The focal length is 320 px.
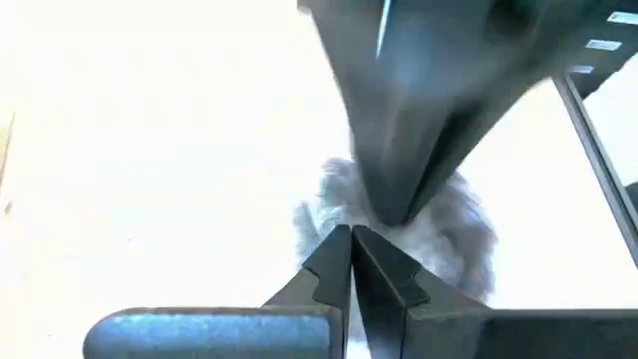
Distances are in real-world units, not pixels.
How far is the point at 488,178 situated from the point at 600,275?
99 millimetres

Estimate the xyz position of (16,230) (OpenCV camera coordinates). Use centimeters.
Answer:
(-19.6, 3.1, 20.5)

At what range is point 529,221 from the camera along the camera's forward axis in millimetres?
243

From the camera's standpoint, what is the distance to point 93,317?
18.5 centimetres

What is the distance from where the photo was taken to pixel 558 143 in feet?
0.934

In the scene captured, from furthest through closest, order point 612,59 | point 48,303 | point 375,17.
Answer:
point 612,59 > point 48,303 > point 375,17

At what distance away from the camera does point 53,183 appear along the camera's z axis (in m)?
0.224

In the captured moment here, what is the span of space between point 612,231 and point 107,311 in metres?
0.354

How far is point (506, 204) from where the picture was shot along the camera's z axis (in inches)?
9.77

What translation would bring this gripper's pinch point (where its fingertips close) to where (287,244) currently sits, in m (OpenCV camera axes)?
(-0.033, 0.022, 0.107)

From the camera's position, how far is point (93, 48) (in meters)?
0.295

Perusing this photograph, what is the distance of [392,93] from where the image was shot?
8.8 centimetres

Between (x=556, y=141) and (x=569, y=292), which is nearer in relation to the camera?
(x=569, y=292)

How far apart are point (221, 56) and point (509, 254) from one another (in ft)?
0.968

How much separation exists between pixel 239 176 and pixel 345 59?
163mm

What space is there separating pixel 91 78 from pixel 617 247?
1.454ft

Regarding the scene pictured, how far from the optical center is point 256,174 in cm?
24.2

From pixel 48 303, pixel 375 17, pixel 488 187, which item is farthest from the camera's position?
pixel 488 187

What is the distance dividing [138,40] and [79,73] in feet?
0.199

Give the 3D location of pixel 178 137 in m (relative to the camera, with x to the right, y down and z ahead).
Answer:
(-0.112, -0.036, 0.252)

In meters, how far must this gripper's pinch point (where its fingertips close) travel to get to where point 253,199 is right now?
0.135

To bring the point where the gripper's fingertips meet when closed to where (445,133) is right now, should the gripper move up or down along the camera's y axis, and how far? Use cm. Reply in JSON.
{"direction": "up", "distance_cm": 3.5}

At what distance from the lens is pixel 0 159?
0.227 m

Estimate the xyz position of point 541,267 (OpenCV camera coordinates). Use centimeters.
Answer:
(15.5, 6.0, 22.5)

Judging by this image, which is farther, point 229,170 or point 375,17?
point 229,170

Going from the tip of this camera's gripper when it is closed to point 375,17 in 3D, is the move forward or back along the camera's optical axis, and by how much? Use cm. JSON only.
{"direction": "back", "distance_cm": 3.2}

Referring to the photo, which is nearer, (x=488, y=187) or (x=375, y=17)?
(x=375, y=17)
